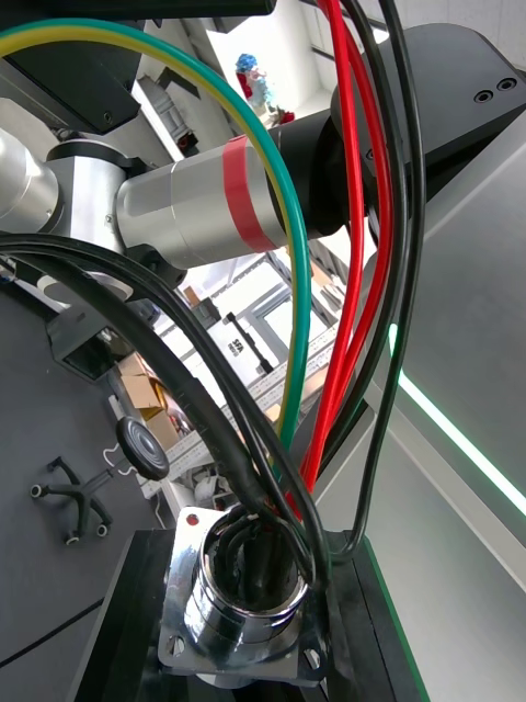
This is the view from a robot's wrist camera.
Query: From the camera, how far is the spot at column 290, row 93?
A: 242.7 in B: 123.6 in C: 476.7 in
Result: B
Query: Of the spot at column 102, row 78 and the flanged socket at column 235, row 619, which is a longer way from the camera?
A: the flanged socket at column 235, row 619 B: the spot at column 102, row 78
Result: B
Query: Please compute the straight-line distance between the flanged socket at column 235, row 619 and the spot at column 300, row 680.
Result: 0.6 in
